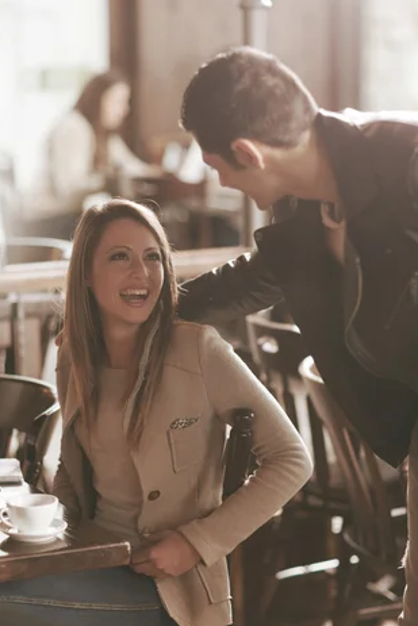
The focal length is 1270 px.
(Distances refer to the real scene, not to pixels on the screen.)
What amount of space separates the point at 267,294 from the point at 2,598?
77 cm

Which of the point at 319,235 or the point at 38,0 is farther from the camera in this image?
the point at 38,0

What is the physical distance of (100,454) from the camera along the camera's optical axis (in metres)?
2.26

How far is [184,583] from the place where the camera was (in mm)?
2160

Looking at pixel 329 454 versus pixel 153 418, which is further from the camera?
pixel 329 454

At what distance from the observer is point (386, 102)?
33.3 ft

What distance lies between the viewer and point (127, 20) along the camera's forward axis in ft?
33.7

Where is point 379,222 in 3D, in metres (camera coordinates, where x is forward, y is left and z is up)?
(2.01, -0.27, 0.14)

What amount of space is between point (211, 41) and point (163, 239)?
8189mm

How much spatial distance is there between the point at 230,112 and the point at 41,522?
0.71 metres

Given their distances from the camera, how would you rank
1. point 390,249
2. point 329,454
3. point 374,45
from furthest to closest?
point 374,45 → point 329,454 → point 390,249

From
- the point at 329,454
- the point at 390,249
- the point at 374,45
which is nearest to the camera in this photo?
the point at 390,249

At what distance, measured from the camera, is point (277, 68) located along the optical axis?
202cm

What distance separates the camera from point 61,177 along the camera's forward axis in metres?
7.99

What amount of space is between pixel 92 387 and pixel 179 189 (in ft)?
21.0

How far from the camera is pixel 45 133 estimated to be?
10189 millimetres

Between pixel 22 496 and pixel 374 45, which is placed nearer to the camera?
pixel 22 496

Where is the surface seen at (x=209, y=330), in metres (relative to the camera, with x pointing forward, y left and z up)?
(2.26, 0.00, -0.03)

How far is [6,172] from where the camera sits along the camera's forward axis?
7.88 m

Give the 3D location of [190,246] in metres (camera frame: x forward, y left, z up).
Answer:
(8.88, 0.13, 0.46)

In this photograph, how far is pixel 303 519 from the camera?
13.7ft

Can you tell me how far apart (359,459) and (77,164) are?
5.27 metres

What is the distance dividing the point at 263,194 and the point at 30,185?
7.79 meters
